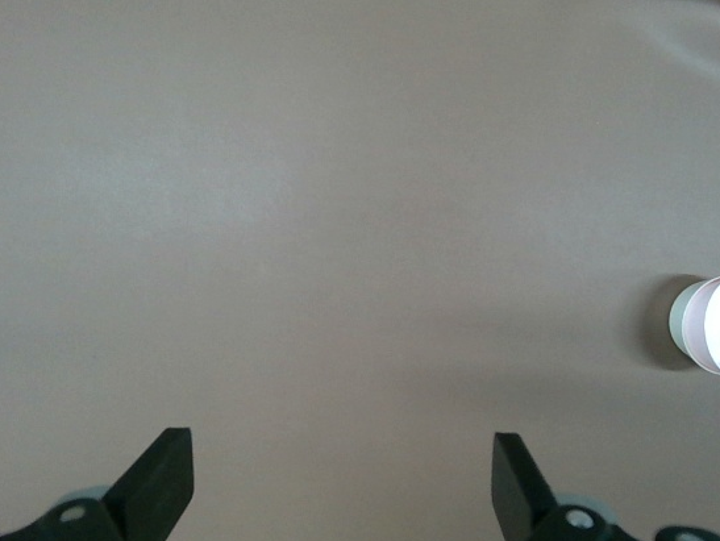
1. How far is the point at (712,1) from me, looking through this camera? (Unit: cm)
about 59.9 cm
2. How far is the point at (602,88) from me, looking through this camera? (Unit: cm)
about 60.3 cm
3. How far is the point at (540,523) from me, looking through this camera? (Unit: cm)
about 10.6 cm
